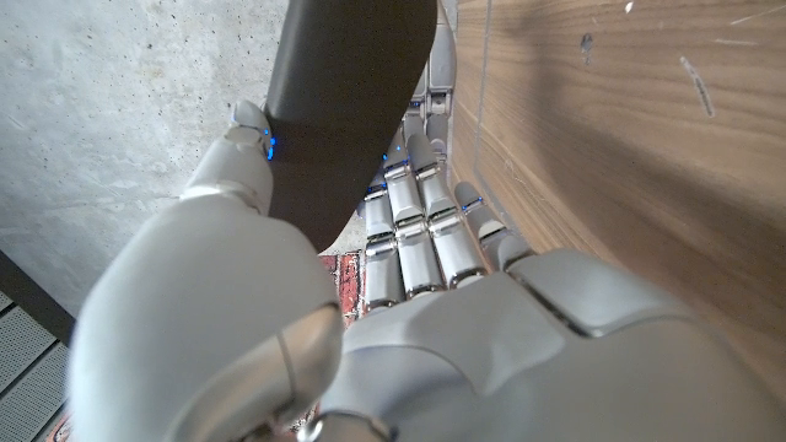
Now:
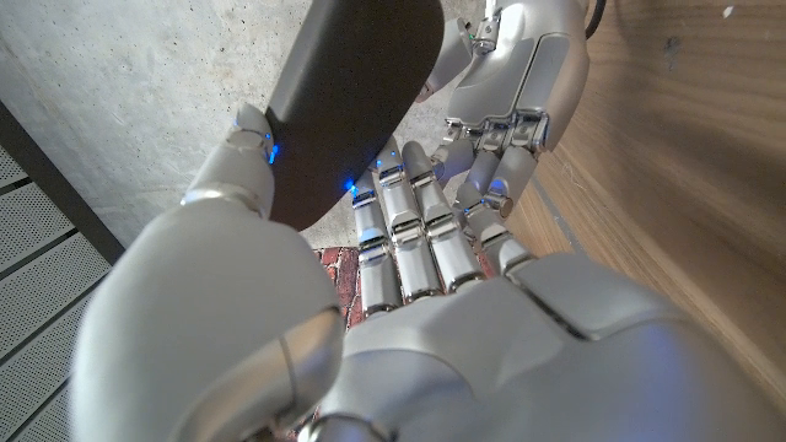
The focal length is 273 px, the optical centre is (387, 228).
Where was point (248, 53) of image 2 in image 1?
[181, 51]
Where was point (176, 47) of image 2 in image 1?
[91, 41]
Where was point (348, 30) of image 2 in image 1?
moved
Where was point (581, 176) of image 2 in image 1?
[520, 170]
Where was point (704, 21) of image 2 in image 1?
[611, 17]
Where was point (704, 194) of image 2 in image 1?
[622, 176]
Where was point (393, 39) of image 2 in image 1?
moved
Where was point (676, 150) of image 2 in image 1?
[597, 138]
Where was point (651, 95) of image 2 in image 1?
[573, 88]
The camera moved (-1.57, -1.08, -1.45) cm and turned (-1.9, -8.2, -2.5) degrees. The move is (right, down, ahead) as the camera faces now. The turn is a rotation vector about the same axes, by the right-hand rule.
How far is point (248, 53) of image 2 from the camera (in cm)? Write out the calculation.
In image 1: (181, 51)
Lens distortion: small, but non-square pixels can throw off triangulation
Estimated depth: about 82.6 cm
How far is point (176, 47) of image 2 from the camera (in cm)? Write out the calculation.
In image 1: (91, 41)
Lens distortion: small, but non-square pixels can throw off triangulation
Estimated depth: about 89.2 cm
